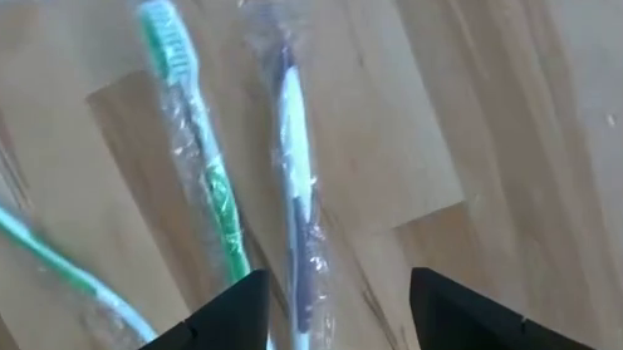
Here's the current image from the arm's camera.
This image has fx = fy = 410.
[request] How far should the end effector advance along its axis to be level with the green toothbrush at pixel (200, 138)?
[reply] 7 centimetres
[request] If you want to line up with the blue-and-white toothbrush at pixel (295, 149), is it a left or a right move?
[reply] left
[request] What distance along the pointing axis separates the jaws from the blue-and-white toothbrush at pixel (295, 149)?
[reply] 6 centimetres
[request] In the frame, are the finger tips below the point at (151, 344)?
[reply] no
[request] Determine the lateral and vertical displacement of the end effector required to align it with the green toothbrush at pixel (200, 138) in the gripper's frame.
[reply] 5 centimetres left, then 3 centimetres up
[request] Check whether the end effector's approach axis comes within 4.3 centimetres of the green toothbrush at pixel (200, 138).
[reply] no
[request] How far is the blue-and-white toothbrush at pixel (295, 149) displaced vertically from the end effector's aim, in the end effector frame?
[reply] 2 centimetres up
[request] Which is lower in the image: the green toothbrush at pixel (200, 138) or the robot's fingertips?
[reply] the robot's fingertips
